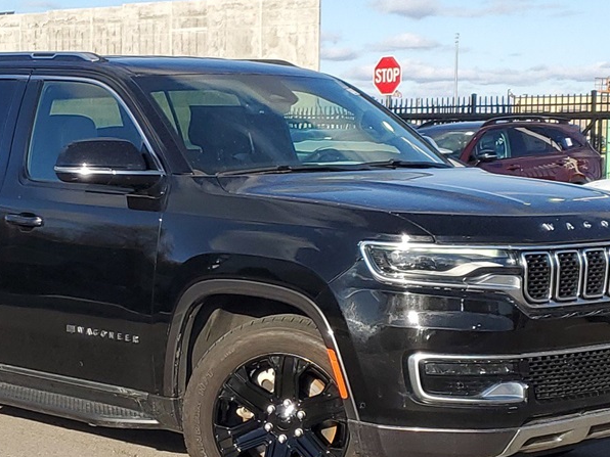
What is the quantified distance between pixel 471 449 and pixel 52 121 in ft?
8.87

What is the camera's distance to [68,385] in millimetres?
5985

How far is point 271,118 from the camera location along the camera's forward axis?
247 inches

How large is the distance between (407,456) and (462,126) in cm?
1577

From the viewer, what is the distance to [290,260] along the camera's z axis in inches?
200

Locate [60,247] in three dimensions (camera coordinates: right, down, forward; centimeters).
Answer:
(-114, 9, 592)

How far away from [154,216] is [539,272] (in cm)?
172

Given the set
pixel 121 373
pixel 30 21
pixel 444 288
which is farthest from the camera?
pixel 30 21

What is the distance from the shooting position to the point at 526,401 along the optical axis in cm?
487

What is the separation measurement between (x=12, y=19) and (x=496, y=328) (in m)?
43.1

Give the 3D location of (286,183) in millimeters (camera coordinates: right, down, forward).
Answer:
(-83, -195, 5574)

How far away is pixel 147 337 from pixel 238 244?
681 millimetres

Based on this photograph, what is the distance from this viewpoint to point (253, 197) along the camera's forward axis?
5367mm

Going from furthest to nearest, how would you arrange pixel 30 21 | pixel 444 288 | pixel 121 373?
pixel 30 21
pixel 121 373
pixel 444 288

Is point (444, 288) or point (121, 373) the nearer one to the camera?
point (444, 288)

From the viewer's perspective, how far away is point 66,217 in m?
5.94

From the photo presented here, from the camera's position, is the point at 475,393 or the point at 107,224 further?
the point at 107,224

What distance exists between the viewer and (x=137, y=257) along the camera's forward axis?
18.5ft

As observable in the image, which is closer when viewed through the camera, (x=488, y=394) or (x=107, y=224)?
(x=488, y=394)

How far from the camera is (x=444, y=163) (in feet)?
21.5

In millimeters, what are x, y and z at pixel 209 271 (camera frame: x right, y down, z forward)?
(-401, 180, 5363)

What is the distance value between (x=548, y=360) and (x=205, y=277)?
145cm

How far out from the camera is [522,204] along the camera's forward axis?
5.14 meters
